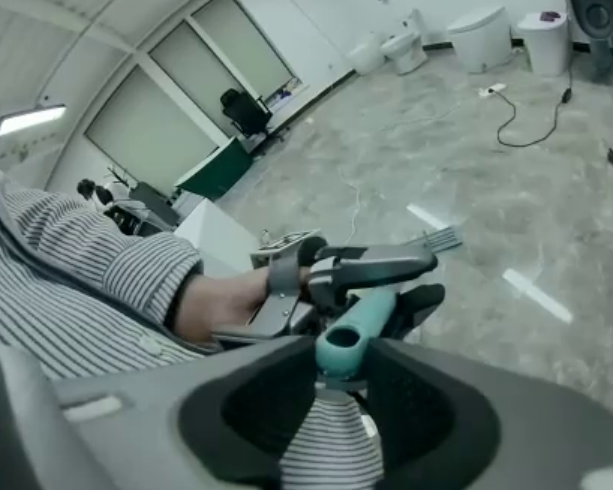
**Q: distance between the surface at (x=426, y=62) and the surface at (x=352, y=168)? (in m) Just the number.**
2.15

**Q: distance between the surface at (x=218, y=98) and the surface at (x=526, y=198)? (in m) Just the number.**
4.43

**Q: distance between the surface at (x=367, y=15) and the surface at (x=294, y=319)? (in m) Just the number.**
4.63

